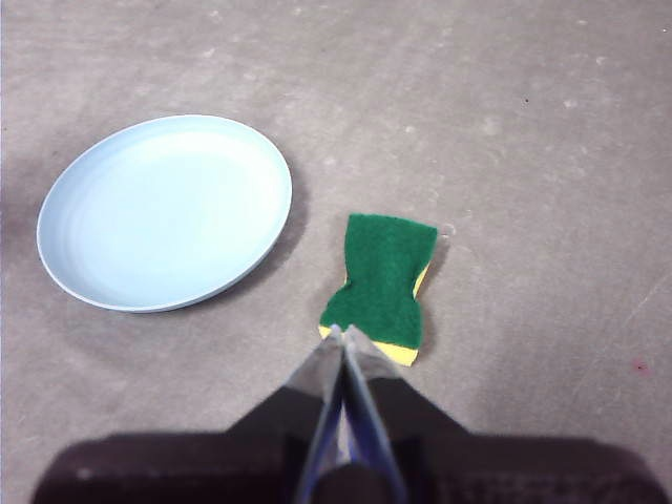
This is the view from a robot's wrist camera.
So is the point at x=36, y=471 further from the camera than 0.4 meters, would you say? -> Nope.
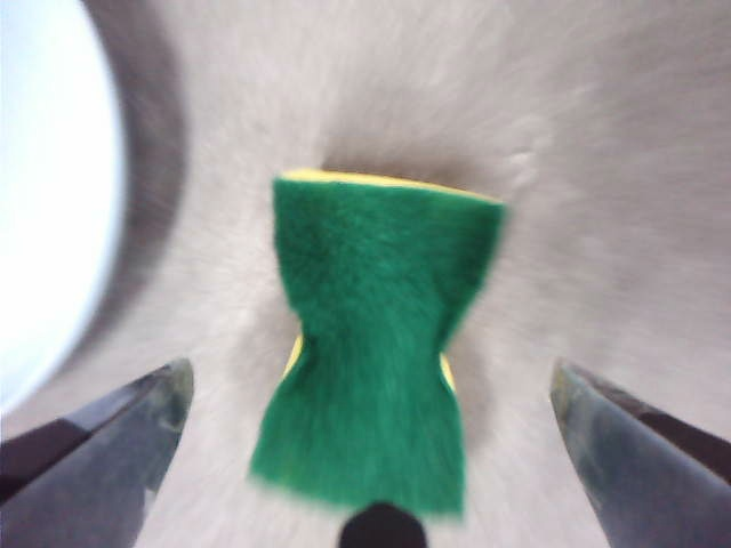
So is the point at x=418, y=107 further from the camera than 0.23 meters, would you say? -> Nope.
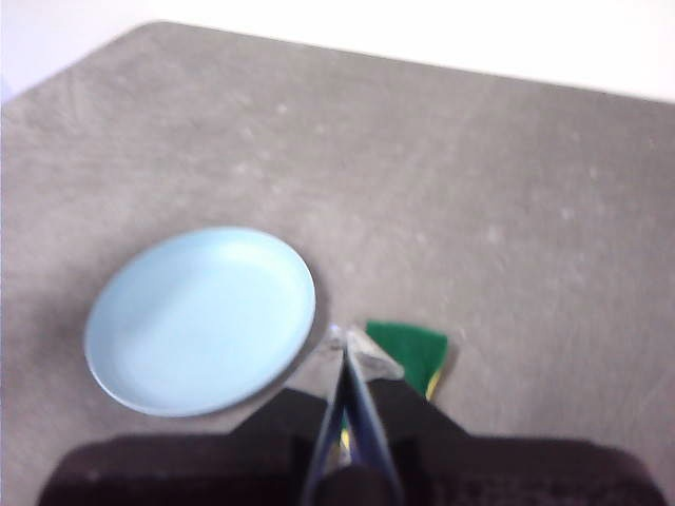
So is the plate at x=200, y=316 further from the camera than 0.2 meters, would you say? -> Yep.
